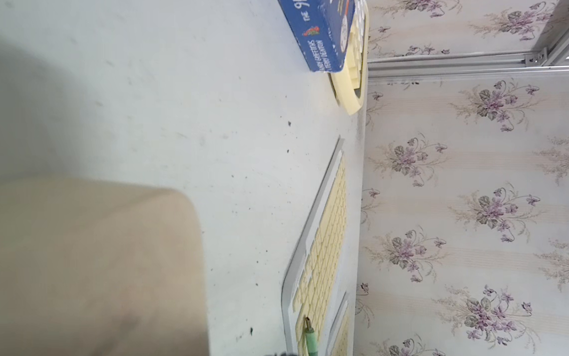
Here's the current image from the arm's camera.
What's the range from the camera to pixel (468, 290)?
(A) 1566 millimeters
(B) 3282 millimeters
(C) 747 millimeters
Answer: (C) 747 millimeters
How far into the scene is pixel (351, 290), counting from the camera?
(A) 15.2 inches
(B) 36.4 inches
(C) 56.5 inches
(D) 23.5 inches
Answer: (D) 23.5 inches
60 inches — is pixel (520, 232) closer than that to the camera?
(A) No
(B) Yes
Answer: (B) Yes
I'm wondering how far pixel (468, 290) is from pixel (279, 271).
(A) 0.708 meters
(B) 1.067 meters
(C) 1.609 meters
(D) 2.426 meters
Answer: (A) 0.708 meters
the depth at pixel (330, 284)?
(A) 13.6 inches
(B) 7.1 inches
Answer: (A) 13.6 inches
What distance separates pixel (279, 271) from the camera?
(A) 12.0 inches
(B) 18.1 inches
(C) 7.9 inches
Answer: (C) 7.9 inches
